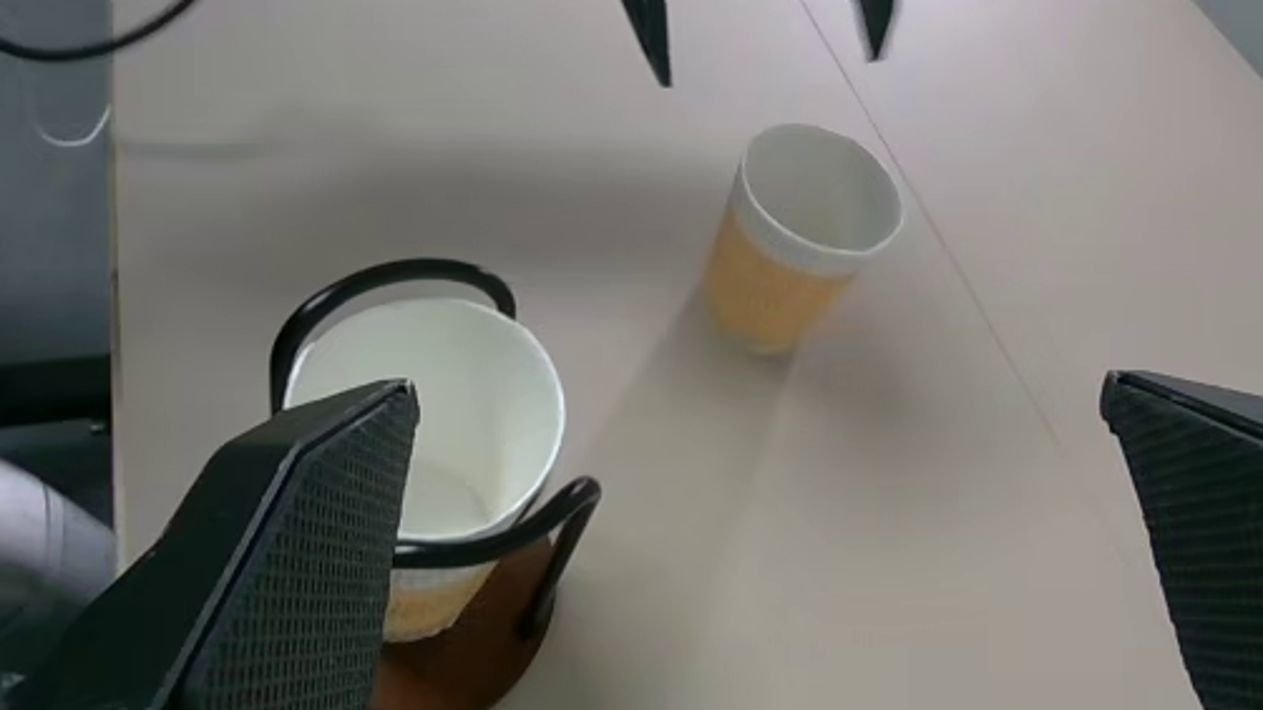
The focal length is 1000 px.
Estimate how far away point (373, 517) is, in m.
0.092
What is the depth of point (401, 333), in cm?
26.2
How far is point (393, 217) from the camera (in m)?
0.438
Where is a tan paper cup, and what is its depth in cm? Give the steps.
Location: (813, 207)
Edge pixels: (712, 310), (862, 147)
Span in pixels = sqrt((862 - 712)^2 + (310 - 147)^2) = 222 px
Actual span: about 9.7 cm
Distance from the camera = focal length * actual span / span in pixels = 1000 * 9.7 / 222 = 43.7 cm
